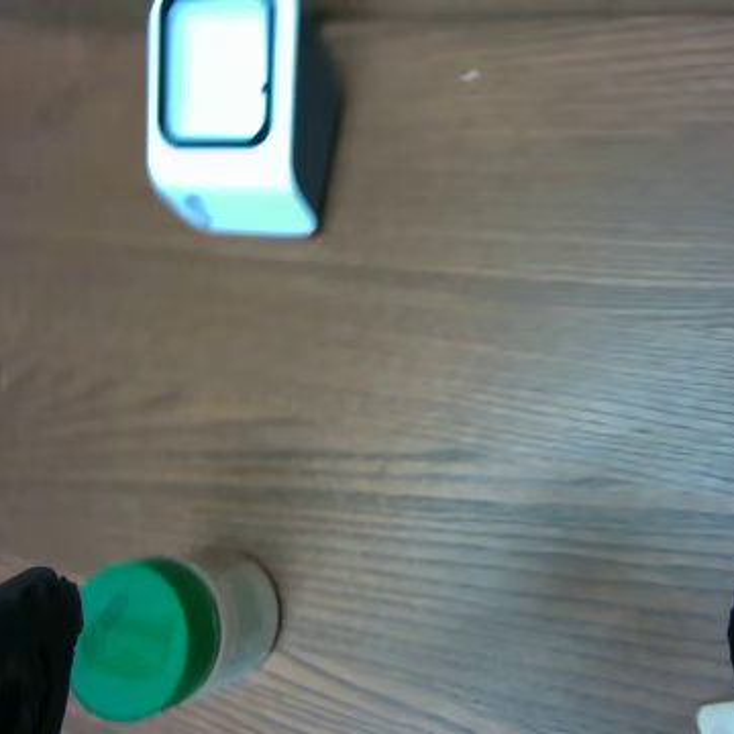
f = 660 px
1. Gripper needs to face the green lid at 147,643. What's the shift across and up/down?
0.115m left, then 0.152m down
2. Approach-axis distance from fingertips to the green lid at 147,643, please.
roughly 0.132m
